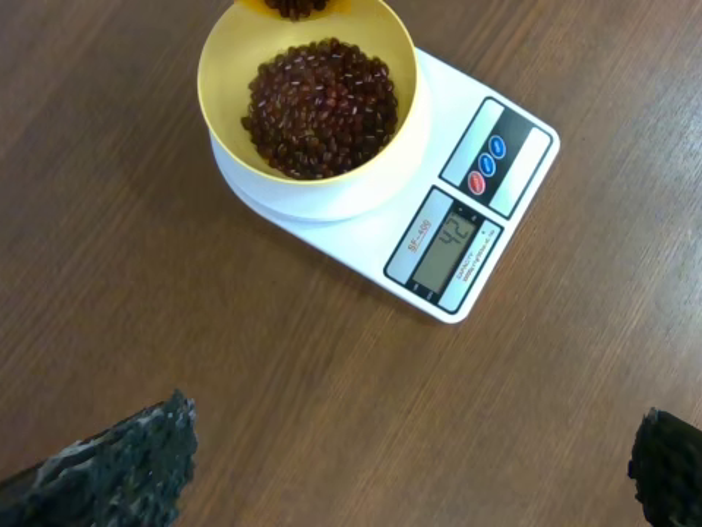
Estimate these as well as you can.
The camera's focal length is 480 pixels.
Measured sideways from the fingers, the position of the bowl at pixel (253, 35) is 10.0 centimeters to the left.
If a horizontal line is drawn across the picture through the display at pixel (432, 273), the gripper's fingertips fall below it.
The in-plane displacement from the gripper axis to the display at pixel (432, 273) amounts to 0.7 centimeters to the right and 6.9 centimeters down.
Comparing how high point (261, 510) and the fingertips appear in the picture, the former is lower.
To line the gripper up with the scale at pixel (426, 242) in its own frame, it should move 0.3 centimeters to the right and 5.2 centimeters down.
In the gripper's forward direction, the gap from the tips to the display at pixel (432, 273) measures 20.5 centimeters.
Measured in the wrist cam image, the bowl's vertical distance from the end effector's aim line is 7.1 centimeters up.
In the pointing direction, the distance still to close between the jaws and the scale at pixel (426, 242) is 21.5 centimeters.
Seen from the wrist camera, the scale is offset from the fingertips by 0.3 centimeters to the right.
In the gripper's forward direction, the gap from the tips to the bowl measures 24.0 centimeters.
